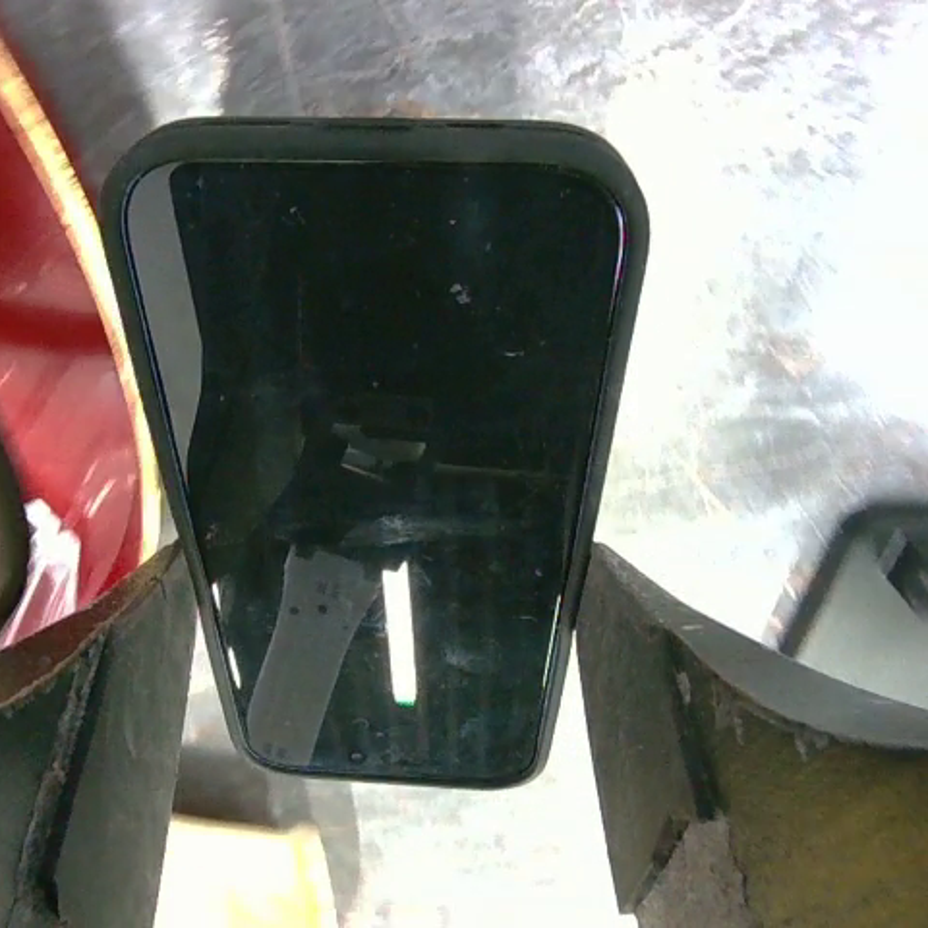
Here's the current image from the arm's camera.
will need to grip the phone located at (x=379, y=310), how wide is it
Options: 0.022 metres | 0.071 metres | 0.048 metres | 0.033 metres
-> 0.071 metres
